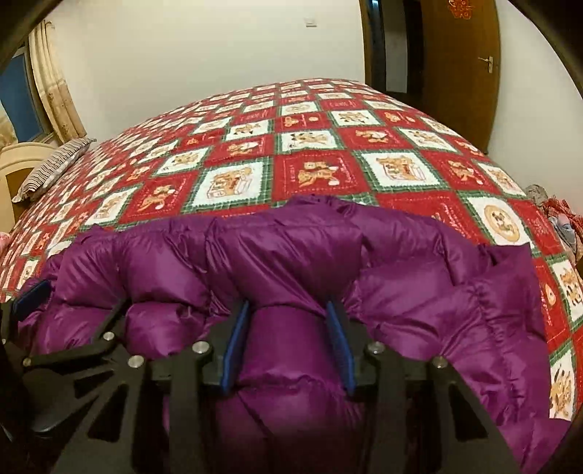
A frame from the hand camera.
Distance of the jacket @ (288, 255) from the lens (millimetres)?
121 mm
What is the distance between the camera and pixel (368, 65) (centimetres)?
135.8 cm
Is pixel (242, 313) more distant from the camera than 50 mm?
Yes
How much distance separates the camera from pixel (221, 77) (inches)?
53.3 in
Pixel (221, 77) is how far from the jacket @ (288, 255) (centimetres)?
192.2 cm
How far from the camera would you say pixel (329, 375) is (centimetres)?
8.6 cm
